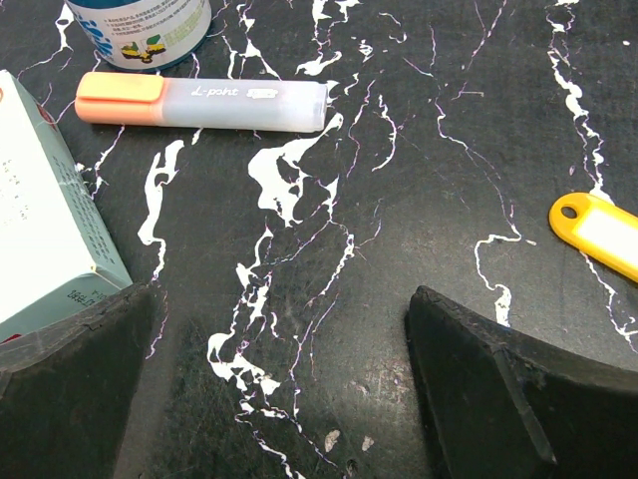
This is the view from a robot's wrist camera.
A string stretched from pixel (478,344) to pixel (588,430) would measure 35 mm.
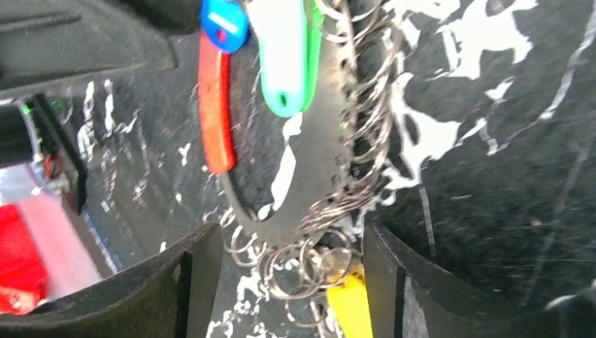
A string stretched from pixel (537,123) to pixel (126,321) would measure 102 mm.
